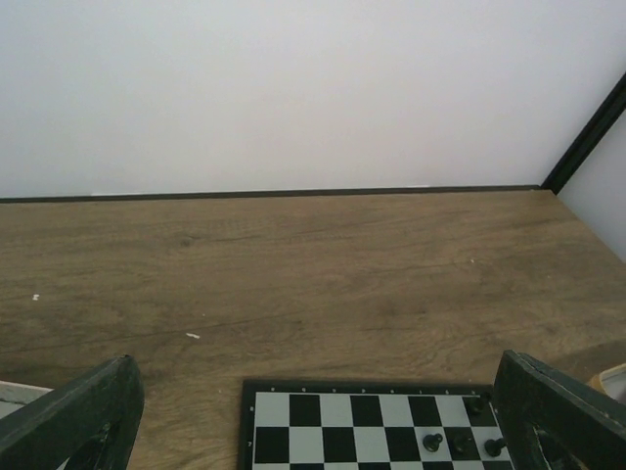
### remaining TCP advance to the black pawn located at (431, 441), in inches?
7.1 in

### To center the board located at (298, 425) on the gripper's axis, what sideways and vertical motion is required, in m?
0.018 m left; 0.245 m down

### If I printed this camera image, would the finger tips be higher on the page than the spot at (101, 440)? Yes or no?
yes

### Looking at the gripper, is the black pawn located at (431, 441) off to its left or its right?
right

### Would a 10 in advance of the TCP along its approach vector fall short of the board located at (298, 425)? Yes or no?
no

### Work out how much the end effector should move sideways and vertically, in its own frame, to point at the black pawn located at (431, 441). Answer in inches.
4.4 in right; 10.3 in down

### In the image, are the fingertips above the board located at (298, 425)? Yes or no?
yes

